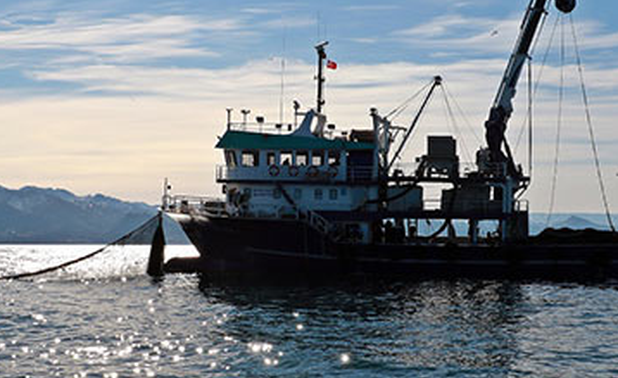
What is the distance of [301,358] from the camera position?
941 inches

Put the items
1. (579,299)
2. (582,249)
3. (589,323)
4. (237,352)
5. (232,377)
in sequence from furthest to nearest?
(582,249) > (579,299) > (589,323) > (237,352) > (232,377)

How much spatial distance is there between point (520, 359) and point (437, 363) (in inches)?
112

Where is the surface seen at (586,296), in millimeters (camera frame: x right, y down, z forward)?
(15884, 6243, 43501)

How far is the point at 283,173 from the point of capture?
52.4 metres

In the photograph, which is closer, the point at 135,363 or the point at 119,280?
the point at 135,363

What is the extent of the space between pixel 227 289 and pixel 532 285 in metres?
20.2

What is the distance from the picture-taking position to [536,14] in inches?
2415

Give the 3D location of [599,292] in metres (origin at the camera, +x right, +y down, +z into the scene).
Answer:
(17.39, 6.30, 45.43)

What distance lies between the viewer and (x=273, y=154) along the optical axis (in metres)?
52.7

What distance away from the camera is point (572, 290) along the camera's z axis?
152 feet

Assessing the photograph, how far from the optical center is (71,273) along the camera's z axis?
234 feet

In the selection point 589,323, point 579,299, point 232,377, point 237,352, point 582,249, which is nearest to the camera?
point 232,377

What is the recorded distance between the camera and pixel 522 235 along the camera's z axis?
56.4 meters

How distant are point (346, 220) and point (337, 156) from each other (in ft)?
15.3

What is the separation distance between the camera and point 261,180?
52.2 m

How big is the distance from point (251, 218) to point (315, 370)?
92.6 feet

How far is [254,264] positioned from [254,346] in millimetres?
24382

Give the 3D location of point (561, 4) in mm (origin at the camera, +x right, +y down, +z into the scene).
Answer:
(20023, -14679, 60942)

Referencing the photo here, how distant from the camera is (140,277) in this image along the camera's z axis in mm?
59025

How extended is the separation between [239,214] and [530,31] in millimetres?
28699

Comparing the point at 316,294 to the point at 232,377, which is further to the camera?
the point at 316,294
